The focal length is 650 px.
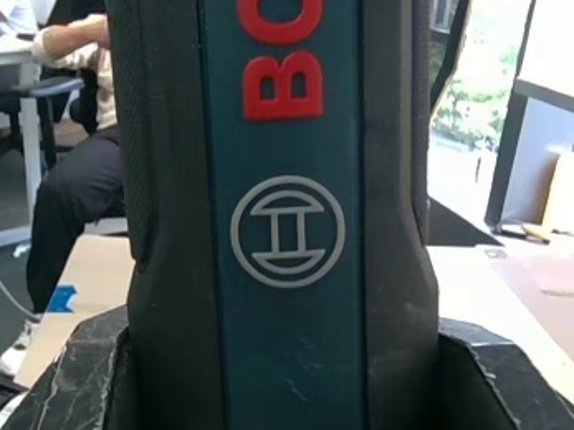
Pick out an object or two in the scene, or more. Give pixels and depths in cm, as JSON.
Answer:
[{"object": "handle", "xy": [273, 194], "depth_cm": 6.7}]

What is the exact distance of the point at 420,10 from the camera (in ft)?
0.223

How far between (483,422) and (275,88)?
1.62 inches

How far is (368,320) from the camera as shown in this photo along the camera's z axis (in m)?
0.071

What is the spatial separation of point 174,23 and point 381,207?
2.8 cm

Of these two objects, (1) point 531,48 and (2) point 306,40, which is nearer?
(2) point 306,40

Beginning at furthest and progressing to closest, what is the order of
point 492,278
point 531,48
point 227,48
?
point 531,48
point 492,278
point 227,48

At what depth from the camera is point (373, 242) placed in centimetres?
6.9

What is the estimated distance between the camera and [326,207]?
6.8cm

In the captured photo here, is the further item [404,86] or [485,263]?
[485,263]

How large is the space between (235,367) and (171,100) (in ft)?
0.096

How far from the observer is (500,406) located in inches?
2.62

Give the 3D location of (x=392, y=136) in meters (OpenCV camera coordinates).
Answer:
(0.011, -0.008, 0.068)

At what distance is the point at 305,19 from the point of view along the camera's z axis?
0.211 ft

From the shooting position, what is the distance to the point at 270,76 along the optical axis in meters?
0.066

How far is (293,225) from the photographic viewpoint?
6.8 cm

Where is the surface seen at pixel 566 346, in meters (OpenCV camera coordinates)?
(0.208, 0.098, 0.497)
